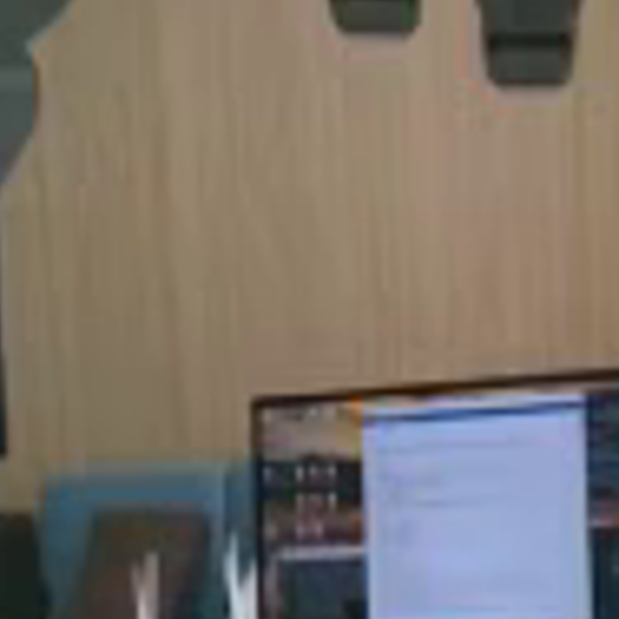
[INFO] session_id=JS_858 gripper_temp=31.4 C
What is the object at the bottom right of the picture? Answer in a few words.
A lit screen
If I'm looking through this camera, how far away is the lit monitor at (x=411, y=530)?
about 1.08m
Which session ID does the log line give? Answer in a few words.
JS_858
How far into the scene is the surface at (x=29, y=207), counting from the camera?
about 2.83m
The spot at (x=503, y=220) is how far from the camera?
about 2.60m
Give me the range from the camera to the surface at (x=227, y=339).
about 2.73m
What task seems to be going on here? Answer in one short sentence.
No clear task can be seen in this photo.
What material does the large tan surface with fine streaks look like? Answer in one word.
Wood
